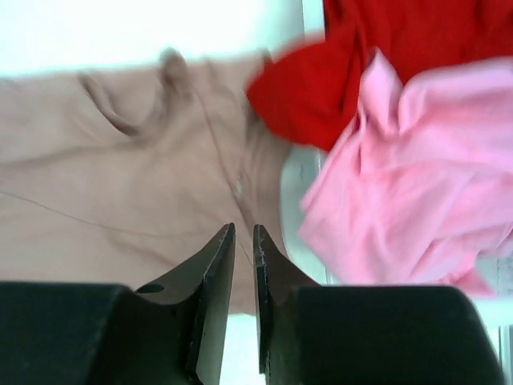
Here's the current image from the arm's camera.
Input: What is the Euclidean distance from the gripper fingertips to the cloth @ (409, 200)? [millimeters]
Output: 116
